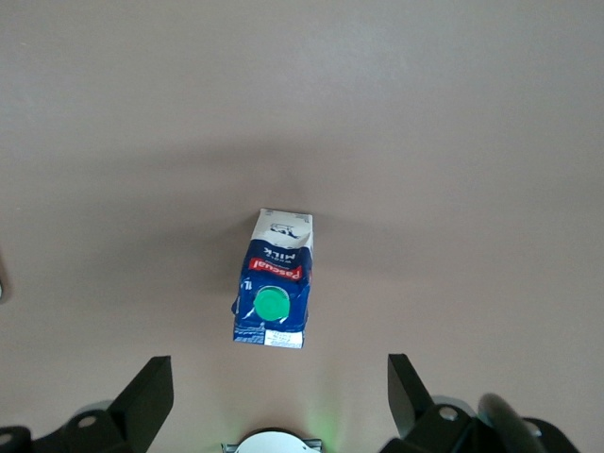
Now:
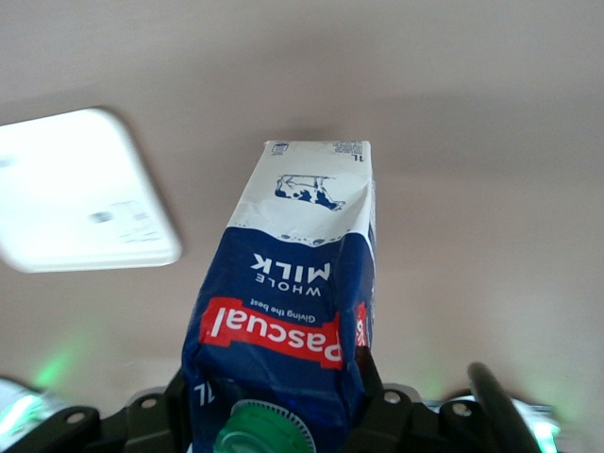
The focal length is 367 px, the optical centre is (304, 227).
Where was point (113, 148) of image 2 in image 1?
out of view
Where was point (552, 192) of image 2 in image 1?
hidden
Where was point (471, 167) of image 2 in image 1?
[226, 239]
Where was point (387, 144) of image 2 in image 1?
[170, 219]
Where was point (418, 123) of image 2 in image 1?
[190, 206]
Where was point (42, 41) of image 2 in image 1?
out of view
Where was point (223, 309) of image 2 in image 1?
moved
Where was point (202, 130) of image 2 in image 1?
[33, 196]
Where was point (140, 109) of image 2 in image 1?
out of view
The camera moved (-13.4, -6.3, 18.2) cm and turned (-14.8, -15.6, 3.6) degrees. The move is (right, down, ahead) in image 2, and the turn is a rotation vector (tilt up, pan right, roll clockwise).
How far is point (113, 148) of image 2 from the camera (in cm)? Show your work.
Same point in image 1: out of view, so can't triangulate
Estimated depth ≈ 42.2 cm
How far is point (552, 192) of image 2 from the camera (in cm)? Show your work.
Same point in image 1: hidden, so can't triangulate
Estimated depth ≈ 35.7 cm
